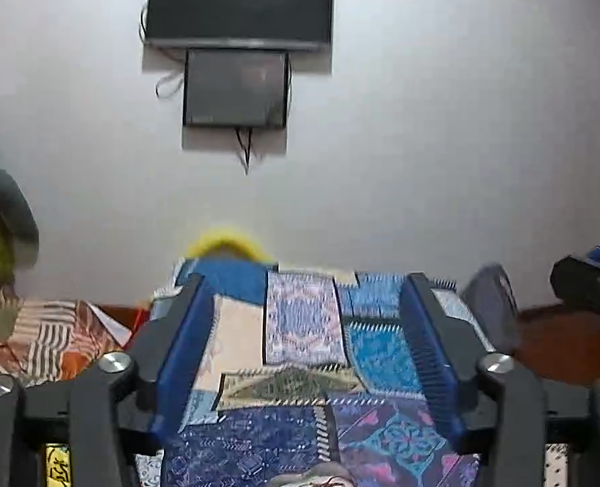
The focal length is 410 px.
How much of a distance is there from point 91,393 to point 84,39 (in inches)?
69.69

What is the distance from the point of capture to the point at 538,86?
1641 mm

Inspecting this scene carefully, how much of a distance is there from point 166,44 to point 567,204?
2049 mm

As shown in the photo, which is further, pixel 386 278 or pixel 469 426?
pixel 386 278

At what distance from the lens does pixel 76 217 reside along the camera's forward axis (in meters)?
1.581

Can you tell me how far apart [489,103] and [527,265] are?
852mm

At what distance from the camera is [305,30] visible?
4.643 ft

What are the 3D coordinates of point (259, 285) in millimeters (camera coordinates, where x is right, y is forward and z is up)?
(-95, 981, -102)

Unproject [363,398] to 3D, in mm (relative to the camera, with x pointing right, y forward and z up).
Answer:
(92, 584, -235)

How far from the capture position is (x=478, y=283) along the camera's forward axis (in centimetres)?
176.2

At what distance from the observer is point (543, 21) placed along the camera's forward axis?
61.15 inches

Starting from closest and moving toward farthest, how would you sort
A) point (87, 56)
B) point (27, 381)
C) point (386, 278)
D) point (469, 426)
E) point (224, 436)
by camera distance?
1. point (469, 426)
2. point (224, 436)
3. point (27, 381)
4. point (386, 278)
5. point (87, 56)

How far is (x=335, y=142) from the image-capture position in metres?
1.615

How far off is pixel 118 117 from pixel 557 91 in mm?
2039

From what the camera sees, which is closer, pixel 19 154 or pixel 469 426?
pixel 469 426

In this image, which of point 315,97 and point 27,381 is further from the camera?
point 315,97

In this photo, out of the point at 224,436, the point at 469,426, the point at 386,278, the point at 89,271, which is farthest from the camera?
the point at 89,271

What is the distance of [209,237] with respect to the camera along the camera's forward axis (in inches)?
65.76

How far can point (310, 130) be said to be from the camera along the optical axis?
1592 mm

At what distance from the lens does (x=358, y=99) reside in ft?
5.170

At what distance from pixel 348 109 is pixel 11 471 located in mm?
1653

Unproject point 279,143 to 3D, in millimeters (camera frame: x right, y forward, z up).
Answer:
(-80, 1594, 393)

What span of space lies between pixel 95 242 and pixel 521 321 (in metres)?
2.125
